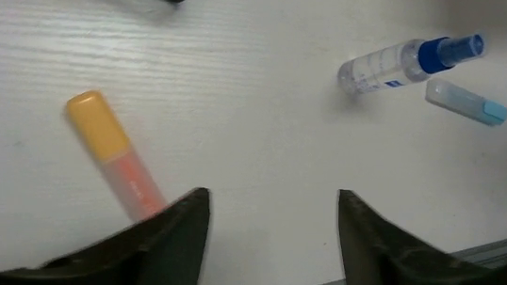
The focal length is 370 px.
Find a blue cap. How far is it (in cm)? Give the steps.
Pixel: (495, 114)
Opposite edges: (491, 125), (497, 103)
Size in pixels = √((497 − 491)² + (125 − 103)²) = 23 px
Actual size ≈ 2.6 cm
Depth = focal length × actual size ÷ size in pixels = 370 × 2.6 ÷ 23 = 41.8 cm
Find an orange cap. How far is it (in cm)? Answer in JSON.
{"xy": [112, 152], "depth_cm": 23.8}
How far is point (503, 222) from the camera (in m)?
0.45
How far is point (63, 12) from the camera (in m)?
0.24
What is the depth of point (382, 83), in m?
0.29
